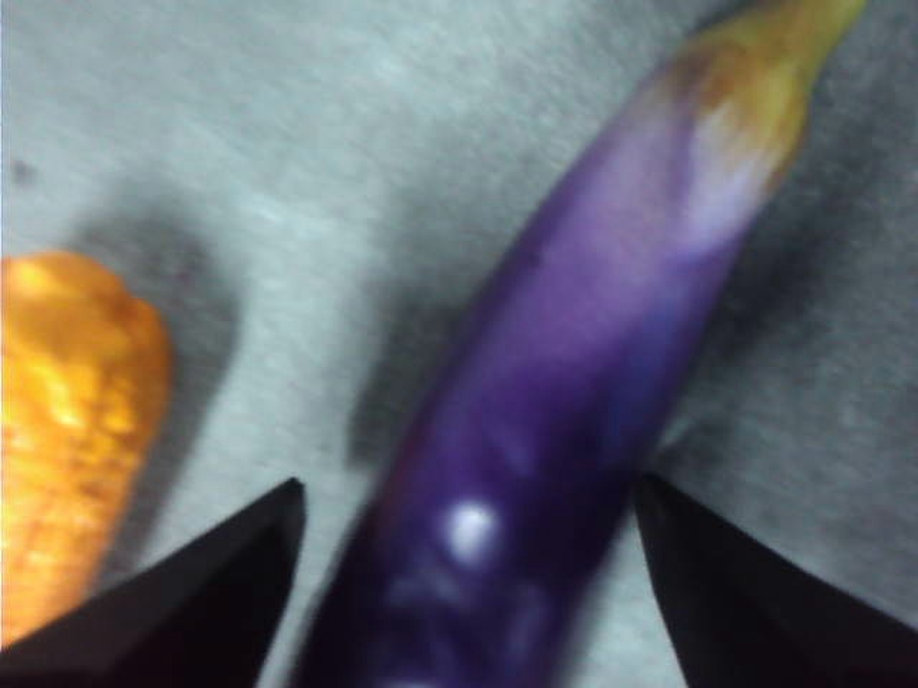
The eggplant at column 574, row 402 sits 4.2 cm from the gripper's fingertips.
To be in line with the corn, the fingertips should slide 7.6 cm left.
In the gripper frame, the vertical correction needed to align with the corn is 1.4 cm up.
